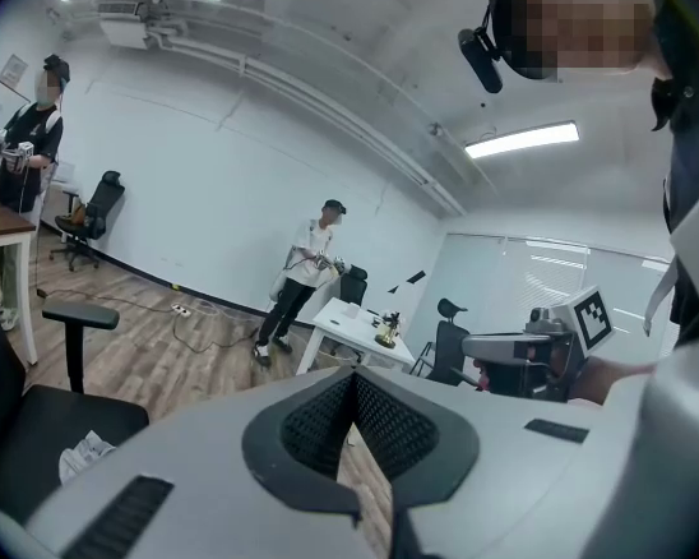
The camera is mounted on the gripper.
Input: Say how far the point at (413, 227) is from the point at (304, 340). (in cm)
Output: Estimated: 256.1cm.
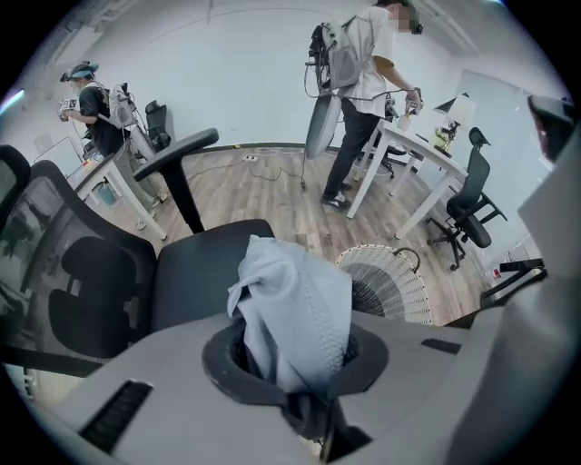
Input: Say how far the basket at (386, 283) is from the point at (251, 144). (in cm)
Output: Estimated: 257.8cm.
